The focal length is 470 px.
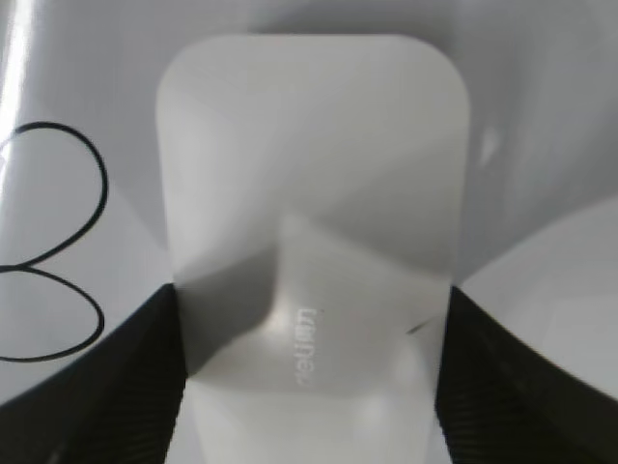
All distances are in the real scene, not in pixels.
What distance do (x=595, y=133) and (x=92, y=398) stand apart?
0.119 metres

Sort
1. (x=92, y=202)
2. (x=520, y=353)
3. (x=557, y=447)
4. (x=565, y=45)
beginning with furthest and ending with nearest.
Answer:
(x=92, y=202)
(x=565, y=45)
(x=520, y=353)
(x=557, y=447)

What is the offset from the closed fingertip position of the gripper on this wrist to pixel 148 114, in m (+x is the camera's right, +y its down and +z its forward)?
(-0.041, -0.051, 0.001)

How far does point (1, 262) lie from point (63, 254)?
0.021 m

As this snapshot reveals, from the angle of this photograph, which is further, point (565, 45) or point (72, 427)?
point (565, 45)

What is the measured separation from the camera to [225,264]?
0.104 m

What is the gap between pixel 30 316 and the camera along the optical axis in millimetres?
157

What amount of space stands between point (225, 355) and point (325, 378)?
25 millimetres

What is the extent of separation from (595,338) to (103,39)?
0.157m

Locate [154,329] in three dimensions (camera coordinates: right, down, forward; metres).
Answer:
(-0.031, 0.023, 0.094)

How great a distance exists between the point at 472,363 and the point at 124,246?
4.03 inches

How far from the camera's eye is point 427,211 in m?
0.096

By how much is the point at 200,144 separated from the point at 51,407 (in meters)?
0.052

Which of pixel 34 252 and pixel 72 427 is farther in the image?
pixel 34 252

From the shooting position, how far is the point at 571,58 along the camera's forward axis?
0.107 meters

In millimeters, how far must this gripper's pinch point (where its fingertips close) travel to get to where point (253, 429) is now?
34

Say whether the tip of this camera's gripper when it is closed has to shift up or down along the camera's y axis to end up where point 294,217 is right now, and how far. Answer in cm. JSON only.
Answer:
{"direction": "up", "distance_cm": 2.5}

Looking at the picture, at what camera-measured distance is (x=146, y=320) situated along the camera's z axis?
9.7 cm

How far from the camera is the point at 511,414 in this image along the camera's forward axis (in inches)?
2.84

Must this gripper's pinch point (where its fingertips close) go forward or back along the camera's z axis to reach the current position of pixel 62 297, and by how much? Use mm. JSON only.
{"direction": "forward", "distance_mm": 31}

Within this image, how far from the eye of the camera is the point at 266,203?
98 millimetres

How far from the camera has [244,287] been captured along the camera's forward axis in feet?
0.345

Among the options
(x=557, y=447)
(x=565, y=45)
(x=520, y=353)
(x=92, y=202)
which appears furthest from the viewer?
(x=92, y=202)

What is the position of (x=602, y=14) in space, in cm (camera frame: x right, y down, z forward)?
(6.2, -4.3, 10.2)

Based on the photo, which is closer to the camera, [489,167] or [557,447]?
[557,447]

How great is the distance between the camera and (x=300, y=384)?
0.116 metres

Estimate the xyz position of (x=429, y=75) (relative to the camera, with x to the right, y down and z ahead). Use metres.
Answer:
(0.022, -0.026, 0.088)
